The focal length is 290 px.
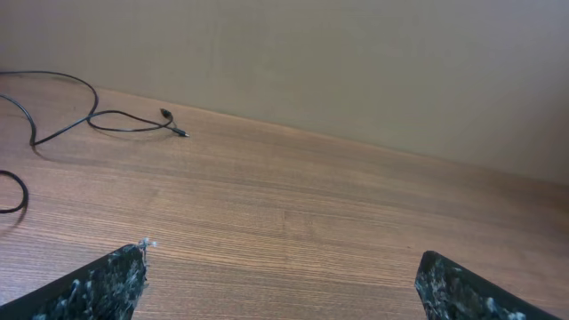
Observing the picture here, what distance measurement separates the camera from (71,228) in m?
0.284

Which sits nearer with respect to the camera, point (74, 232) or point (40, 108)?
point (74, 232)

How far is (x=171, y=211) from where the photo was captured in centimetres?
33.7

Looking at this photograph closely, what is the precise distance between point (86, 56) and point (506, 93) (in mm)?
861

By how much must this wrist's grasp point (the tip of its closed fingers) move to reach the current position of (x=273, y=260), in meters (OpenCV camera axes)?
(-0.012, 0.074, 0.219)

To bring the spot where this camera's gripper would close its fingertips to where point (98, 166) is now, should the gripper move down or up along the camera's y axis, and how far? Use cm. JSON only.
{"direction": "up", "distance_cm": 2.6}

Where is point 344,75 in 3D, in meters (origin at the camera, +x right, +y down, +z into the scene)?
(0.120, -0.174, 0.584)

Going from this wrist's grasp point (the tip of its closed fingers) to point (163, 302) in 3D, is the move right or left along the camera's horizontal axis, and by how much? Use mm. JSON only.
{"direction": "left", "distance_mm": 104}

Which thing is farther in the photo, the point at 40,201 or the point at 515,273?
the point at 515,273

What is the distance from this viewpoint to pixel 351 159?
57.2 cm

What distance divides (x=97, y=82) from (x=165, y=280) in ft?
1.560

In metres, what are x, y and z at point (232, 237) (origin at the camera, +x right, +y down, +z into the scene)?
(-0.060, 0.087, 0.326)

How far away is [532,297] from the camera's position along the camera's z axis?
1.204ft

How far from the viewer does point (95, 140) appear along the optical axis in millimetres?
413

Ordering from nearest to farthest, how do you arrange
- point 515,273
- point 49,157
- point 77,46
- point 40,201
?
point 40,201, point 49,157, point 515,273, point 77,46

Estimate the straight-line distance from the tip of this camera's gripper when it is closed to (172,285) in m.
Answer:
0.209

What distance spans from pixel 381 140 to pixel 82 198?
57.5 centimetres

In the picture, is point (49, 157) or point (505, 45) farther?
point (505, 45)

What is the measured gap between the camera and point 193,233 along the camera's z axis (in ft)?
1.041

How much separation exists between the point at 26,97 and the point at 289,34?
1.500ft

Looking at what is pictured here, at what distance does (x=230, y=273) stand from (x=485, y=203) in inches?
20.62

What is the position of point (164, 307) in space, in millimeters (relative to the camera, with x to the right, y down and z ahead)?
(-103, 124, 242)

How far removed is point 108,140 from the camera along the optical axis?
0.422m

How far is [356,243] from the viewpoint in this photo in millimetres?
370

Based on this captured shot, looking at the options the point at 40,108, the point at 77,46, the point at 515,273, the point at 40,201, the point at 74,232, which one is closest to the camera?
the point at 74,232

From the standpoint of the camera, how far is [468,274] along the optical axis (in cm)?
7.4

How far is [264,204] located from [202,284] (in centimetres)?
14.2
